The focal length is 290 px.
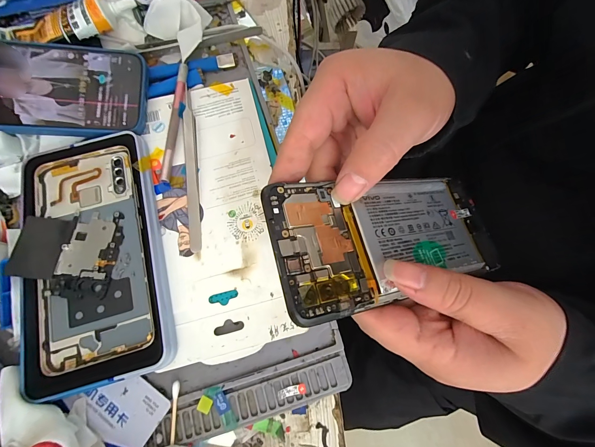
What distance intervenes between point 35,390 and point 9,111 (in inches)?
8.44

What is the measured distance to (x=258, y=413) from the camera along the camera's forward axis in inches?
7.85

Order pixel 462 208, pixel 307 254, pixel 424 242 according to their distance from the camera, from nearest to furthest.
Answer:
pixel 307 254
pixel 424 242
pixel 462 208

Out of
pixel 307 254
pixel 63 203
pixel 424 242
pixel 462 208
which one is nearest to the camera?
pixel 307 254

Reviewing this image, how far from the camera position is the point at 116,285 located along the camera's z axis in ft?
0.690

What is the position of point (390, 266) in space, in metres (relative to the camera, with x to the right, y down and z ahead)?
(0.048, 0.022, 0.148)

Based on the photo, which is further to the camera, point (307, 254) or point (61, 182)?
point (61, 182)

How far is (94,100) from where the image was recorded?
246mm

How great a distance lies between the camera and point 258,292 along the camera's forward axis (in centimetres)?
21.5

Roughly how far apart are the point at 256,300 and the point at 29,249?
0.173 m

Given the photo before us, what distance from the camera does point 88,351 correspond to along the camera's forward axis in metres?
0.197

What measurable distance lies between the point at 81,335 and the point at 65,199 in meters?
0.108

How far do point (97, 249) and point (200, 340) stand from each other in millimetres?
106

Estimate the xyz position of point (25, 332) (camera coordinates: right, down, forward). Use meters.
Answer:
(-0.191, 0.076, 0.200)

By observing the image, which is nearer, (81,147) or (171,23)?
(81,147)

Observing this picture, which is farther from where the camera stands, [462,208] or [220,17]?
[220,17]

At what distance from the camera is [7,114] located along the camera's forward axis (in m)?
0.230

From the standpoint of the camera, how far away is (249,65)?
288 millimetres

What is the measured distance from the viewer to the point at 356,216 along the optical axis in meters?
0.161

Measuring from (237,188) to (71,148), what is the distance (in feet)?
0.465

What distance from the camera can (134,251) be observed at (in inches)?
8.55

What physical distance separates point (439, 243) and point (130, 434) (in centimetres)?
23.8

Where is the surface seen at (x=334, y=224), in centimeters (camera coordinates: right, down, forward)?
(2.0, 0.1, 15.4)
